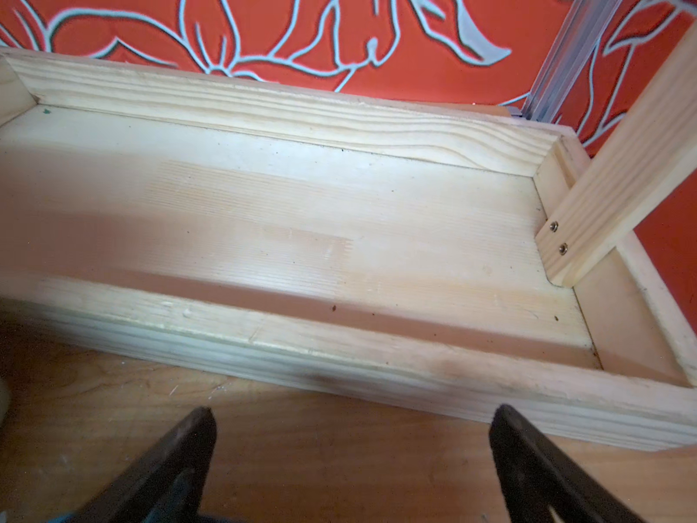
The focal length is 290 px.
range to the point at x=11, y=30: 379 millimeters
the point at x=563, y=316 depth estimate: 196 millimeters
the point at x=457, y=62 depth (from camera): 405 millimeters
lens-to-point at x=653, y=310 distance: 154 millimeters
the point at x=312, y=447 depth from viewpoint: 153 millimeters
measured depth of the point at x=472, y=409: 150 millimeters
the point at x=354, y=75 camera range: 419 millimeters
